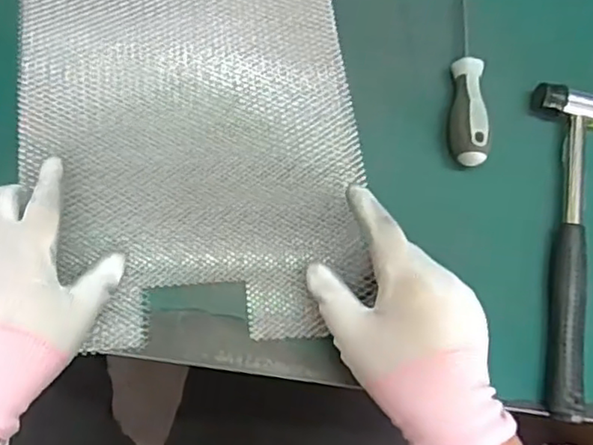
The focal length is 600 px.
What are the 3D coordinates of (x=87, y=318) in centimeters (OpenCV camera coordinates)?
(-13.2, 6.1, 36.5)

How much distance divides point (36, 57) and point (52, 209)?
0.137 metres

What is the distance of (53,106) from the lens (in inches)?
16.32

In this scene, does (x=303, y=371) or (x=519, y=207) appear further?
(x=519, y=207)

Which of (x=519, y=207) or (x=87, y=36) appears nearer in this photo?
(x=87, y=36)

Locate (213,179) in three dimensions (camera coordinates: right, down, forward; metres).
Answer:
(-0.064, -0.032, 0.441)

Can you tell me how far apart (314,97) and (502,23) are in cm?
18.3

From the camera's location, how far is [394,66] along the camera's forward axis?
511 millimetres

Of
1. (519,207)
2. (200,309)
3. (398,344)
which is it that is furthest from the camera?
(519,207)

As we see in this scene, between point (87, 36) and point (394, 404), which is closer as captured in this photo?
point (394, 404)

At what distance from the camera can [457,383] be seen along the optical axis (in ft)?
1.234

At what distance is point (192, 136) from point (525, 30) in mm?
296

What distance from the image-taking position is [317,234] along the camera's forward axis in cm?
44.6

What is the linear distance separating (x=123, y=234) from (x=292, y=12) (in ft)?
0.723

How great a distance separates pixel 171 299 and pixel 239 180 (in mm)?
101

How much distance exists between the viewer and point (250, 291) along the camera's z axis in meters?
0.431

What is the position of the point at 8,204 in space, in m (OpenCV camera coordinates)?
(-0.186, -0.011, 0.360)

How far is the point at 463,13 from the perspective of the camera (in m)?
0.511

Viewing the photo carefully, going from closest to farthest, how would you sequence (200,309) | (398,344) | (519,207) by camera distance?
(398,344), (200,309), (519,207)

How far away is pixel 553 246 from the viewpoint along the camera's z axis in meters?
0.481

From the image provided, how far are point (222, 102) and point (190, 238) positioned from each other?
10.8cm

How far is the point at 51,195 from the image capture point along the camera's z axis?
364 millimetres

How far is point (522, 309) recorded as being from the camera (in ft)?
1.581
